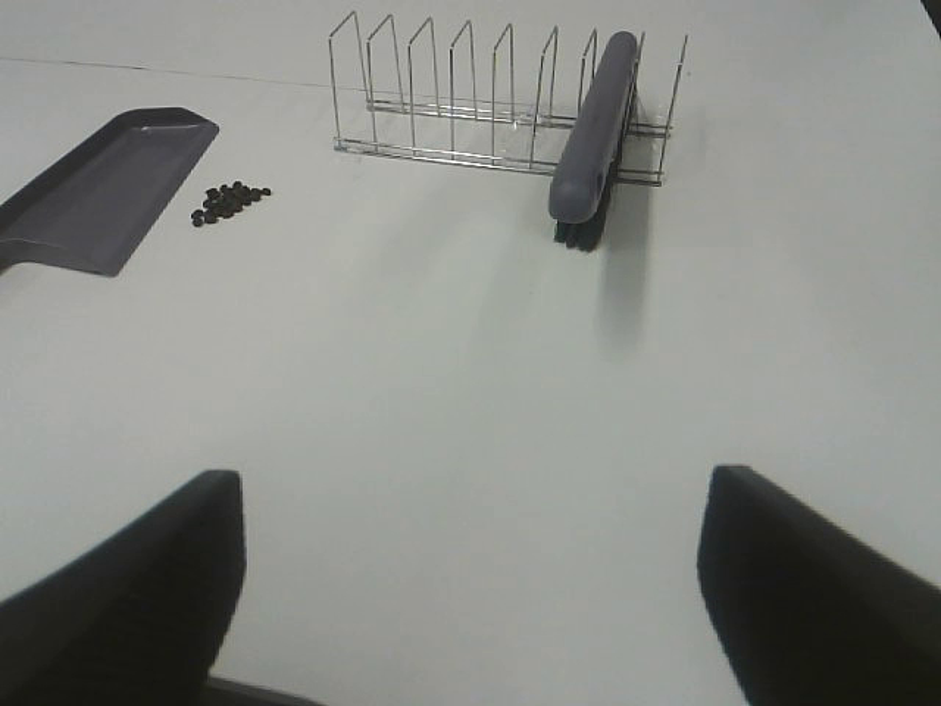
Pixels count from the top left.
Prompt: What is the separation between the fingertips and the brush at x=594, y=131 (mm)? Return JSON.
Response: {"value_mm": 408}

